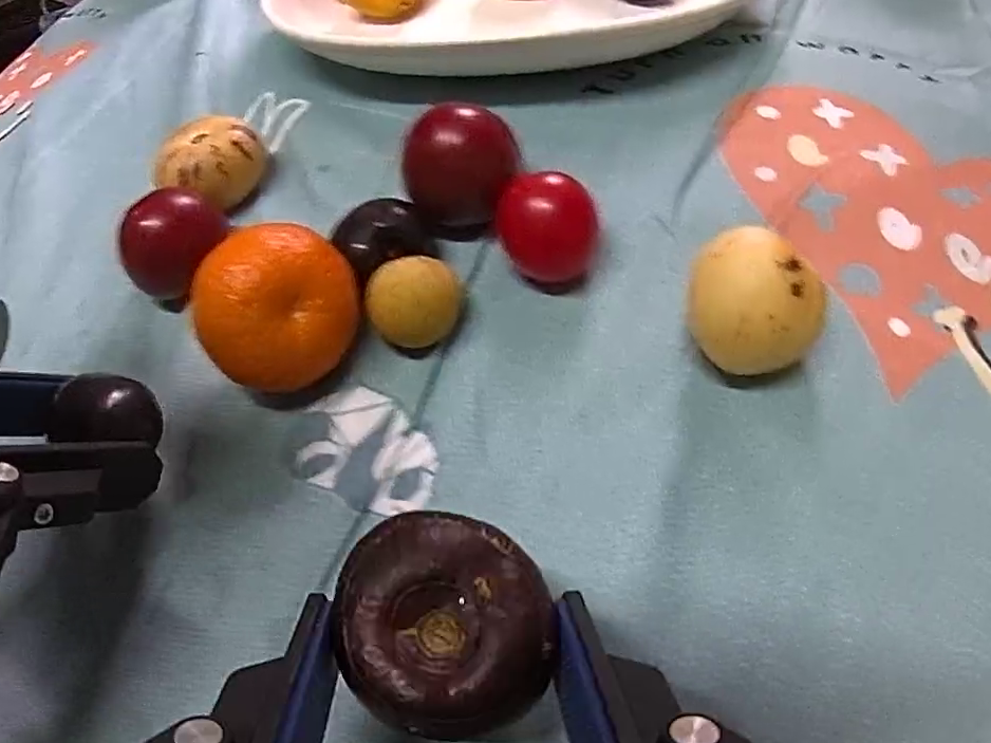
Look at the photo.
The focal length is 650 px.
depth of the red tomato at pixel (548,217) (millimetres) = 168
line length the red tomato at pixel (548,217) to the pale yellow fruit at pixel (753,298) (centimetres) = 6.1
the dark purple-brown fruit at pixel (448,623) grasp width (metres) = 0.037
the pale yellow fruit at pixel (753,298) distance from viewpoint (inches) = 5.3
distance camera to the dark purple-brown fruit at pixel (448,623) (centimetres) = 10.6
